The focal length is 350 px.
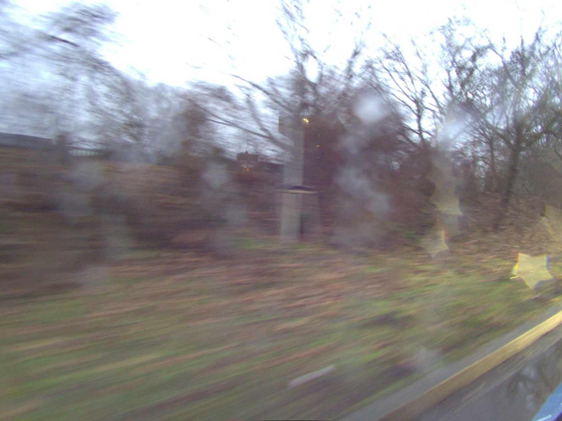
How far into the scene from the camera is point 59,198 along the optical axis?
554 cm

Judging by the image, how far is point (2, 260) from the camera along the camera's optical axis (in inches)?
168

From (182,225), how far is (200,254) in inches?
35.1

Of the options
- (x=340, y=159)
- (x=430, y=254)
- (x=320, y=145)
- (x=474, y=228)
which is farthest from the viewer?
(x=474, y=228)

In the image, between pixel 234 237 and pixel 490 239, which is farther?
pixel 490 239

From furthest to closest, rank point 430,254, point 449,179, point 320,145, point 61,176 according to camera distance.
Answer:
point 449,179, point 320,145, point 430,254, point 61,176

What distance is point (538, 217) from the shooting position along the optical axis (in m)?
16.5

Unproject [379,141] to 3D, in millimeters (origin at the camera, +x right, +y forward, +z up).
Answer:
(2719, 9519, 1846)

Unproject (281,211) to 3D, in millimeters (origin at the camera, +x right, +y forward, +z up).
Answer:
(21, 7836, -21)

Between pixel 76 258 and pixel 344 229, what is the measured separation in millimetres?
5230

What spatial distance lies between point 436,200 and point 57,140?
40.1 ft

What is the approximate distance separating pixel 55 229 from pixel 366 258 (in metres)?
5.17

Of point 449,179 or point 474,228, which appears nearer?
point 474,228

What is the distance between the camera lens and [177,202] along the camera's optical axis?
6.68 m

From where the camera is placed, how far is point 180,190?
639 cm

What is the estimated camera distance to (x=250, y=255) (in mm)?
5494

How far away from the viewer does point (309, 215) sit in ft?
25.4

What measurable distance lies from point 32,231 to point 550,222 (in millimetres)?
19849

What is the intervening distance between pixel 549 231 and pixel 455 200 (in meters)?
3.80

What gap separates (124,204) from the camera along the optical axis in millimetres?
5301

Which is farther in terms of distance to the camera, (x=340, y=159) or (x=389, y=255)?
(x=340, y=159)

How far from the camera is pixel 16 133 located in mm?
7825

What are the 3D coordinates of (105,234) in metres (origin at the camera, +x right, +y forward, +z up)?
(-2.39, 4.87, -0.31)
